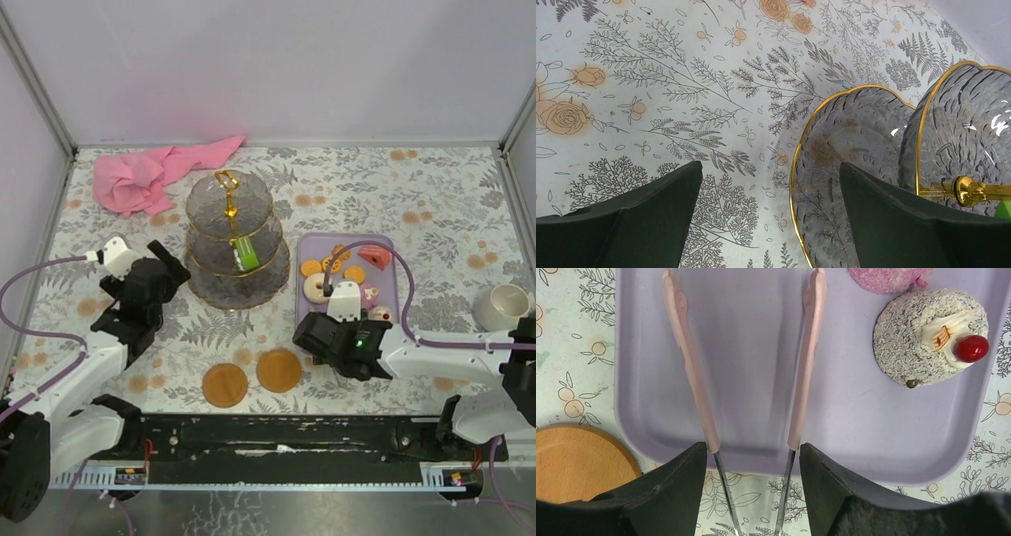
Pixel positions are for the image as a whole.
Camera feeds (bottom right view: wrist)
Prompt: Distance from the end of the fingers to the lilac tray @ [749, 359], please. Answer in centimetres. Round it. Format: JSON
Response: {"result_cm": 6}

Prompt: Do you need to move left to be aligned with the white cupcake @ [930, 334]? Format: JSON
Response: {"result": false}

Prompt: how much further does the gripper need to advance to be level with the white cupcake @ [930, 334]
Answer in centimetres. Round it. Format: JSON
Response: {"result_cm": 3}

